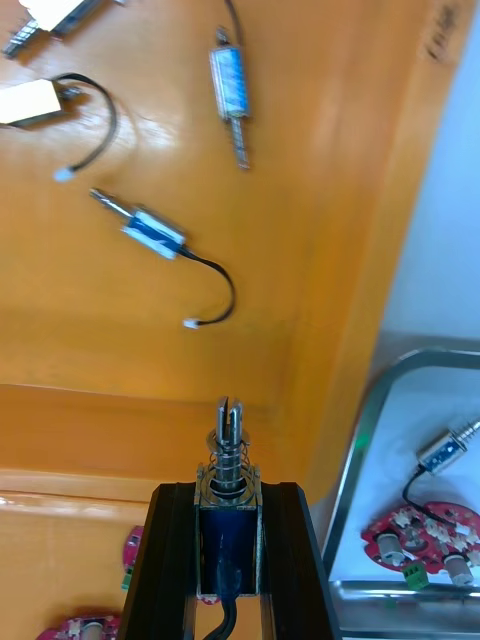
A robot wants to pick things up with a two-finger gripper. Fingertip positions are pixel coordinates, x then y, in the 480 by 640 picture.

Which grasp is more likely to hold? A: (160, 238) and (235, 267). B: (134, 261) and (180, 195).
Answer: B

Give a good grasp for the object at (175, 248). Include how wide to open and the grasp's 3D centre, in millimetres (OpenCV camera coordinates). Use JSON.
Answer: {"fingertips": [[141, 258], [174, 200]], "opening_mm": 37, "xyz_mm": [-40, -43, 214]}

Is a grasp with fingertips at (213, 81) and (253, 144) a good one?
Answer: No

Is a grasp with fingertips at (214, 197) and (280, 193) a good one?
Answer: No

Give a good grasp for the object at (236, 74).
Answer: [[199, 121], [268, 107]]

